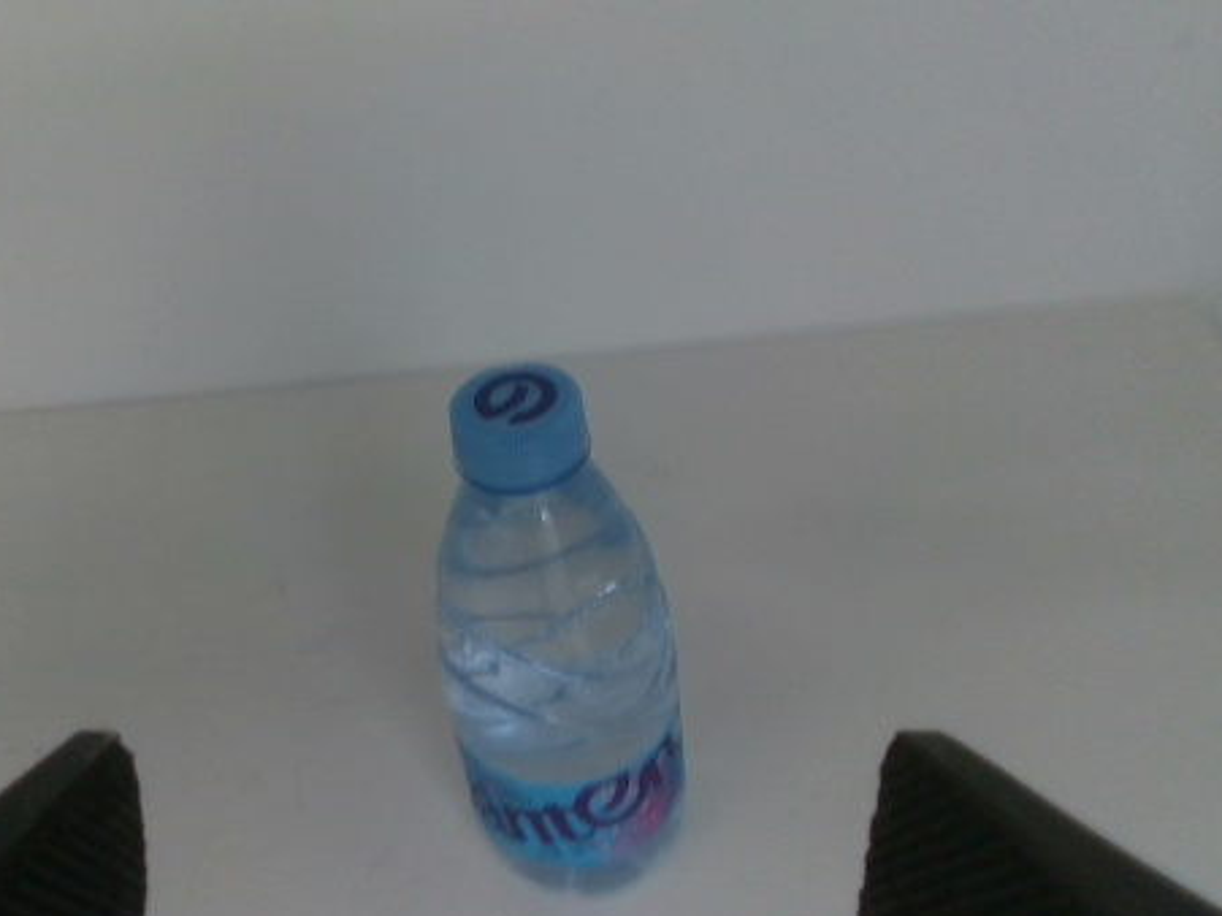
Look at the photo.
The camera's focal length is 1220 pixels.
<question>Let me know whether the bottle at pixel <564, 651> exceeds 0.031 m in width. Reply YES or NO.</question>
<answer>YES</answer>
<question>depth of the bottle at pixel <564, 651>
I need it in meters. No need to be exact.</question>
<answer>0.29</answer>
